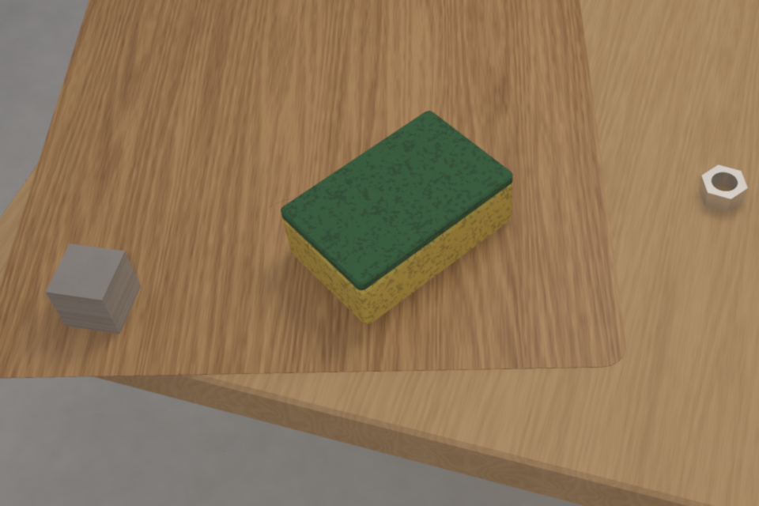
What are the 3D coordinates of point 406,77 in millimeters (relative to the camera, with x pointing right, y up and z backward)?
(15, 98, -577)

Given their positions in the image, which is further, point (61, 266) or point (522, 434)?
point (61, 266)

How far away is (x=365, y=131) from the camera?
0.554 meters

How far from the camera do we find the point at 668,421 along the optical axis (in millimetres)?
435

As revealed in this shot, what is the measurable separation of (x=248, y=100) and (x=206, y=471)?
718 millimetres

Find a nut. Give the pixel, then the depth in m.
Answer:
[726, 180], 0.507 m

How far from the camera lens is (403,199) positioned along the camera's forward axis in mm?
478

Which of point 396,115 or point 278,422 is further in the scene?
point 396,115

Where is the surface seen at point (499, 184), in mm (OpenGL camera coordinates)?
(56, 32, -479)

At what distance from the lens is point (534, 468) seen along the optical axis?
0.432 metres

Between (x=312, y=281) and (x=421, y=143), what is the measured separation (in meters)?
0.085

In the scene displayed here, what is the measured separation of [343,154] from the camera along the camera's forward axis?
1.789 feet

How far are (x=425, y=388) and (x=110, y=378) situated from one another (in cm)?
15.9

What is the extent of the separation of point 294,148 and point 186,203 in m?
0.065

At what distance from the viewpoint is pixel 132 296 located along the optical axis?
495 mm

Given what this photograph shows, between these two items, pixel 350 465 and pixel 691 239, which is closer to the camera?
pixel 691 239

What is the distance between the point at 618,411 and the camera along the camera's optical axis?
44.0cm

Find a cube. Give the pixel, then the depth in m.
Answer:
(94, 288), 0.469 m

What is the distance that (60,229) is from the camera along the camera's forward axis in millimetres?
530
